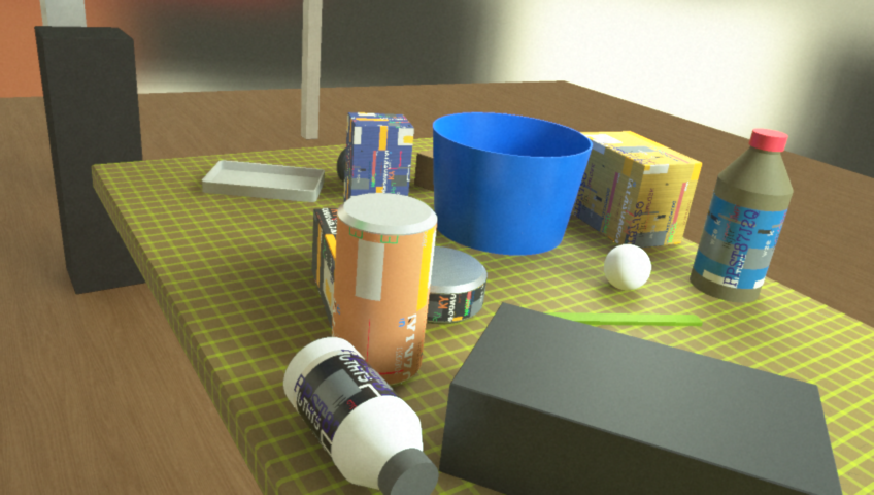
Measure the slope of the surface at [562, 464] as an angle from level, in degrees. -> 90
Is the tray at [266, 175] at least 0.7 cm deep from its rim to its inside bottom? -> Yes
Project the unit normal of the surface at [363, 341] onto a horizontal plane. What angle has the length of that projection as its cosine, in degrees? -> 0
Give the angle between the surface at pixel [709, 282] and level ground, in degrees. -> 89
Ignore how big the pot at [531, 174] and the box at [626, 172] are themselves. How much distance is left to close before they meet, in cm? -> 3.0
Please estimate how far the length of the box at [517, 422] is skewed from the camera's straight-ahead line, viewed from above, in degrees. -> 72
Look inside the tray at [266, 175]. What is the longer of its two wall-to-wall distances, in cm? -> 12.4
